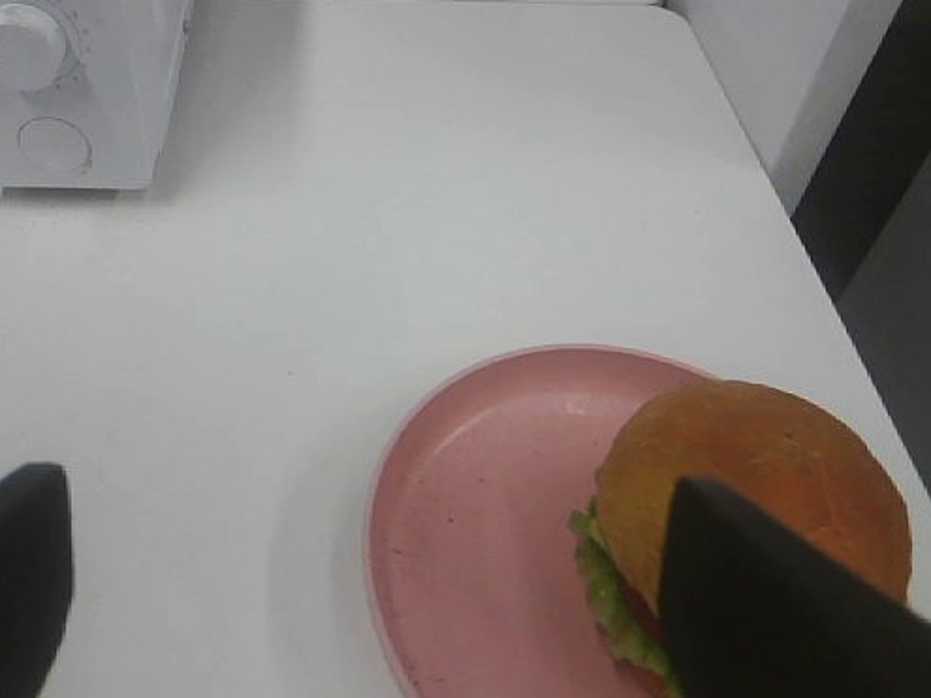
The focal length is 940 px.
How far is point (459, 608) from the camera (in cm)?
35.1
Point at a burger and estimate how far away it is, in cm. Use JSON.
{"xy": [751, 437], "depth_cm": 28.1}
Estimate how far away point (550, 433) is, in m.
0.406
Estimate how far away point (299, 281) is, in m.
0.484
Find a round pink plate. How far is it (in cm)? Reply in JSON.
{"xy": [497, 655], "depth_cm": 33.9}
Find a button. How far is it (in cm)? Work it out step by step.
Position in the image: (53, 145)
Edge pixels: (19, 144), (89, 144)
Apparent size = 89 − 19 = 70 px
True size ≈ 3.5 cm
Depth = focal length × true size / apparent size = 940 × 3.5 / 70 = 47.0 cm
